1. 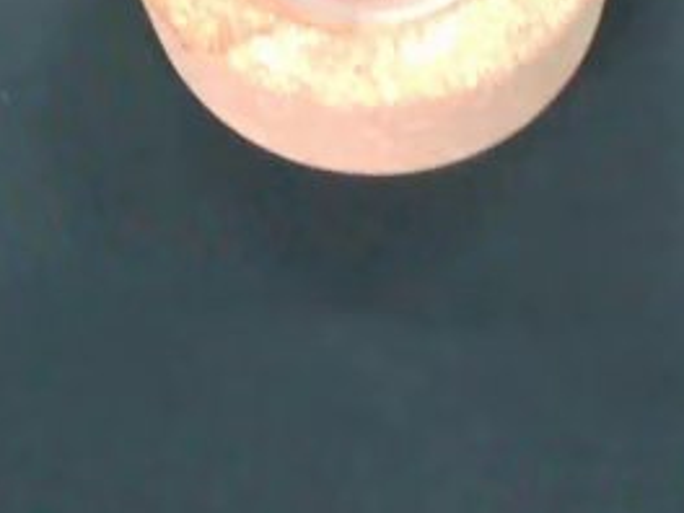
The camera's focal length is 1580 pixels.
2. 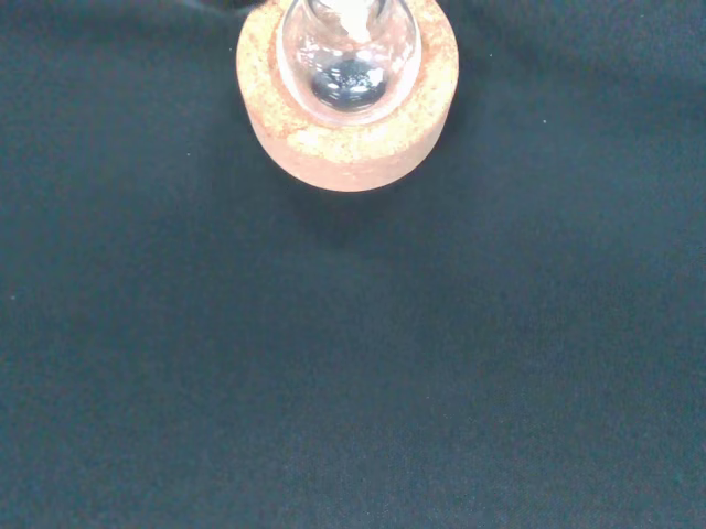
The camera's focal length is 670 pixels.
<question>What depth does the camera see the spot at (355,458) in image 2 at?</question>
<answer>23.5 cm from the camera.</answer>
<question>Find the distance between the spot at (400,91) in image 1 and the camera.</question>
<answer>Approximately 23.3 cm.</answer>
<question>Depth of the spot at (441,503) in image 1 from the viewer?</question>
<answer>Roughly 24.3 cm from the viewpoint.</answer>
